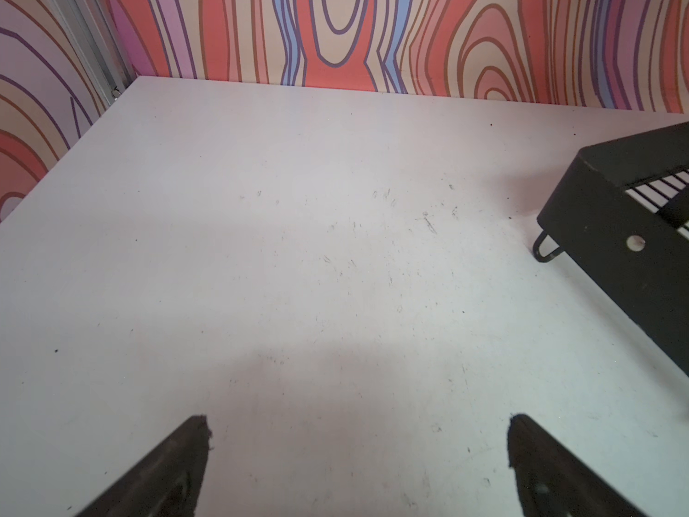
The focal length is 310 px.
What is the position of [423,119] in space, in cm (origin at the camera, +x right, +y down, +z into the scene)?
(8.7, -14.2, 33.6)

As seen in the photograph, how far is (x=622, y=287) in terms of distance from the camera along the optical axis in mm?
169

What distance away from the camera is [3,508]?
13.4 centimetres

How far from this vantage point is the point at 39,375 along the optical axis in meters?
0.166

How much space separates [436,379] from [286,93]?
32.7 centimetres

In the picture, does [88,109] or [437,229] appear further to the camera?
[88,109]

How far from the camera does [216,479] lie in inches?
5.53

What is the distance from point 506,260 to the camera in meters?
0.220

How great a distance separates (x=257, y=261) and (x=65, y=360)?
4.32 inches

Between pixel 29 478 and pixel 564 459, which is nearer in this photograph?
pixel 564 459

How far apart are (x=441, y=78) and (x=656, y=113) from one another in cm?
27.5

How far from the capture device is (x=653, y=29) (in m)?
0.349

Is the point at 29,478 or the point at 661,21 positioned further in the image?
the point at 661,21

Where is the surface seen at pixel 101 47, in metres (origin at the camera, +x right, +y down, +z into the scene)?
(-0.272, -0.222, 0.361)

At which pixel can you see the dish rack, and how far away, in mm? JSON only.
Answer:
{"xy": [678, 284], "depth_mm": 144}

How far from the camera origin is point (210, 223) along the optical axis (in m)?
0.232

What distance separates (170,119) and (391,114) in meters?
0.227

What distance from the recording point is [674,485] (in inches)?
5.52
